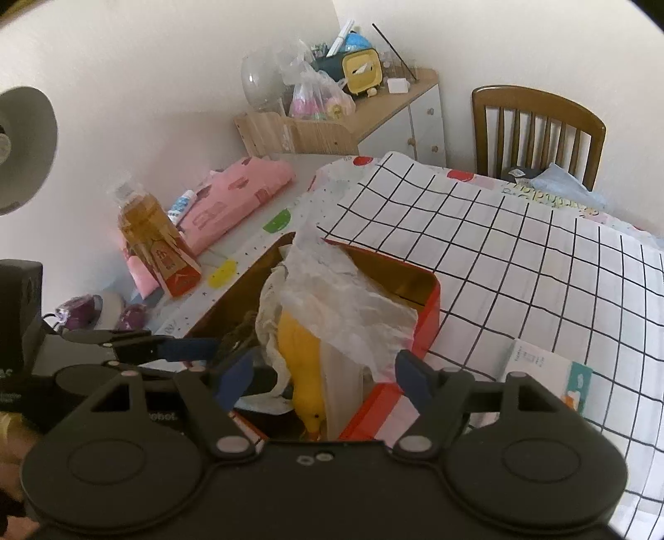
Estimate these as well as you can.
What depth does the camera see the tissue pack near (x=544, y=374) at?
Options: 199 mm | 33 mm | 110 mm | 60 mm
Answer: 199 mm
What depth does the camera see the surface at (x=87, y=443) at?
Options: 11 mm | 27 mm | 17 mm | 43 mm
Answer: 43 mm
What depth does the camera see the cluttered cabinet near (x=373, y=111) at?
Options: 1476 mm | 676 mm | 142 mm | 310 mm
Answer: 676 mm
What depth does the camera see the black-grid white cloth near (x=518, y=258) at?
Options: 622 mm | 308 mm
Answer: 308 mm
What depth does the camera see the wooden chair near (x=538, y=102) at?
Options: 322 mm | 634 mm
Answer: 634 mm
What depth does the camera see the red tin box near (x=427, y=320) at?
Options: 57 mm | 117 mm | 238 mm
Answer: 238 mm
